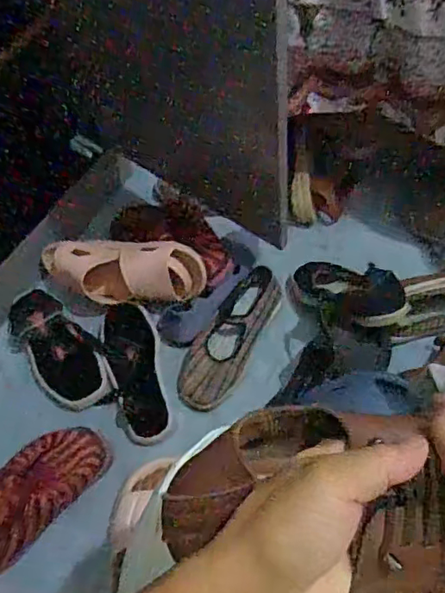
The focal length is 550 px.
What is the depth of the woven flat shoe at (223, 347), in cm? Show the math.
Edges: (277, 279), (184, 404)
Real size across the line of sight: about 24.0 cm
Size in the image = sqrt((277 - 184)^2 + (404 - 279)^2) = 156 px
Distance = focal length * real size / size in the image = 550 * 24.0 / 156 = 84.6 cm
